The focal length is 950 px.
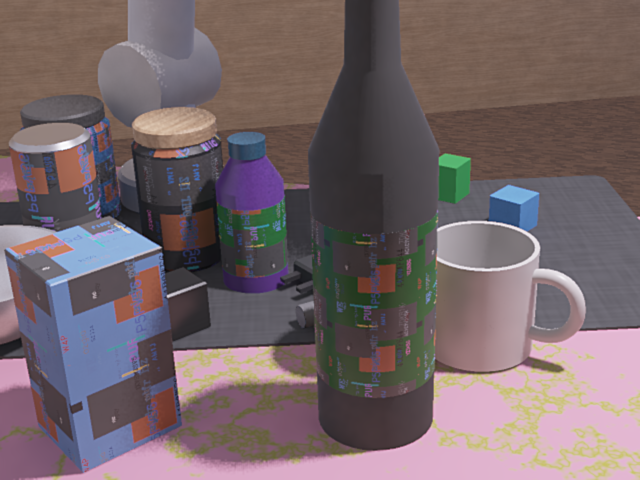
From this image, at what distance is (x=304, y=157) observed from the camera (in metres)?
3.470

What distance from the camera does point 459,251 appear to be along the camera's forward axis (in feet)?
2.327

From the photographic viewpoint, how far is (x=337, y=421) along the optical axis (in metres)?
0.596

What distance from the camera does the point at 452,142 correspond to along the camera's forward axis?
3563mm

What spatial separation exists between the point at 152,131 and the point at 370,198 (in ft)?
0.986

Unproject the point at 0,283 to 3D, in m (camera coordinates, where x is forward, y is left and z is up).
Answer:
(0.782, 0.264, -0.036)

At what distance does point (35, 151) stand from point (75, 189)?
0.045 m

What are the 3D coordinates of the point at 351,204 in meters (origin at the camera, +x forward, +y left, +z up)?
(0.525, -0.017, 0.020)

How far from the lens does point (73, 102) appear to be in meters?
0.890

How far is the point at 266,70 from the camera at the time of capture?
145.89 inches

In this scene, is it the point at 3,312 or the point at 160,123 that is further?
the point at 160,123

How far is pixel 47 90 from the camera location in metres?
3.598

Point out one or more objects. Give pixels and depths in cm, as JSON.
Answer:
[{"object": "mug", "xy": [495, 298], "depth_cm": 64.1}, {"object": "box", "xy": [96, 339], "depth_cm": 55.8}]

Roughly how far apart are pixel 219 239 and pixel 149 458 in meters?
0.263

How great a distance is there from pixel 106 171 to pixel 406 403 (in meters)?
0.432

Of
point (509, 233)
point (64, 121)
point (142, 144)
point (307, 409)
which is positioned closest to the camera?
point (307, 409)

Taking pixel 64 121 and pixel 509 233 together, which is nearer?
pixel 509 233

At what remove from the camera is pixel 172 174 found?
2.535 feet
